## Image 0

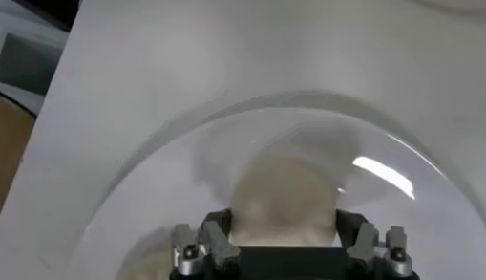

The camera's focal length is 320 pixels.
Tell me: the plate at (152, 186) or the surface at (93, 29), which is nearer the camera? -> the plate at (152, 186)
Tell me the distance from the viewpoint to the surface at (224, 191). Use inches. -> 9.3 in
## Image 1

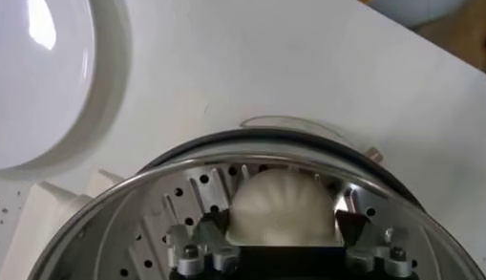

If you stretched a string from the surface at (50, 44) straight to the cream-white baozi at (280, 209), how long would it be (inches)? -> 13.1 in
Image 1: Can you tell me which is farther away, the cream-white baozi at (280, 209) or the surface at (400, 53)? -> the surface at (400, 53)
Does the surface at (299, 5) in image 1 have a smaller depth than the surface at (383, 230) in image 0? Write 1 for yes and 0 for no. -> 0
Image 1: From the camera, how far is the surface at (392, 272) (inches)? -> 5.7 in
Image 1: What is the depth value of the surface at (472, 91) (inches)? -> 13.0 in
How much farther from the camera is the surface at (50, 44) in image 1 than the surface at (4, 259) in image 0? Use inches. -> 5.4 in
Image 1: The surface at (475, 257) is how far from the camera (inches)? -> 14.2 in
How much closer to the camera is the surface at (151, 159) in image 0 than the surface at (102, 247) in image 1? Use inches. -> 1.4 in
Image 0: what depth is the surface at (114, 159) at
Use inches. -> 10.0 in
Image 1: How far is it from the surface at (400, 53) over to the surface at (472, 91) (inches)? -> 3.6 in
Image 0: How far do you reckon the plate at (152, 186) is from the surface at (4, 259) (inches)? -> 5.0 in
